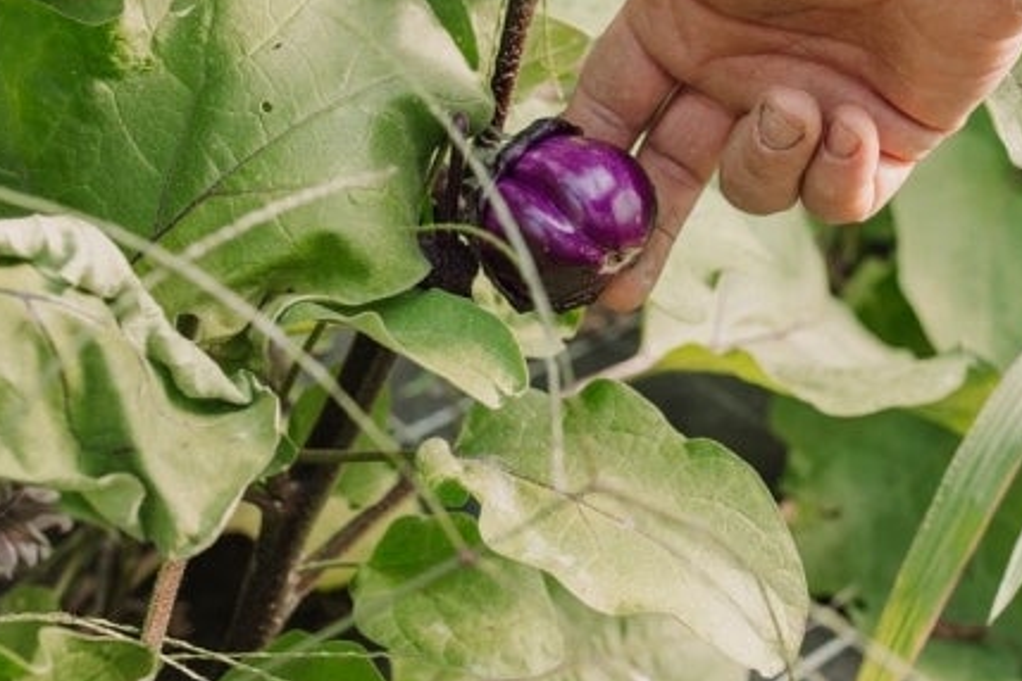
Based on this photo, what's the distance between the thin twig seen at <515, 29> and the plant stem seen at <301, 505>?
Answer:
14.7 cm
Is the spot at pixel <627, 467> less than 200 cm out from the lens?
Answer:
yes
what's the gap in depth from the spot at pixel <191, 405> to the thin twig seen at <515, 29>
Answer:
Just about 9.3 cm.
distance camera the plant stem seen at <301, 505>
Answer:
I'd estimate 74.1 cm.
